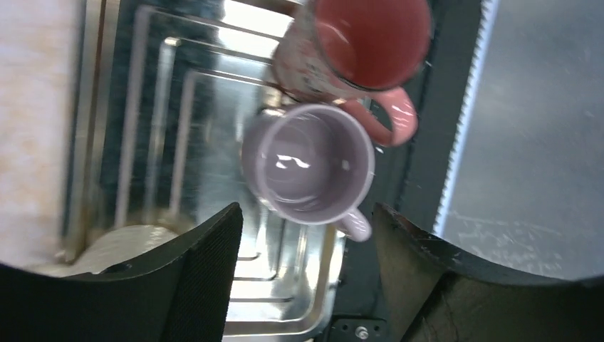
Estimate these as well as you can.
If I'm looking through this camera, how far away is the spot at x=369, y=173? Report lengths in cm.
24.0cm

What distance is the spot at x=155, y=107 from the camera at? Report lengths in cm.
27.2cm

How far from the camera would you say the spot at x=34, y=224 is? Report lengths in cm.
25.9cm

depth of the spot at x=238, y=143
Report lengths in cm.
29.6cm

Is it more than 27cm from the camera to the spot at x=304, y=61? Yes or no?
No

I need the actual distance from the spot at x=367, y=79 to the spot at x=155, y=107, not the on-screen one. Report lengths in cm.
18.6cm

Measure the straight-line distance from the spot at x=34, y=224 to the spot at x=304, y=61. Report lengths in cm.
26.5cm

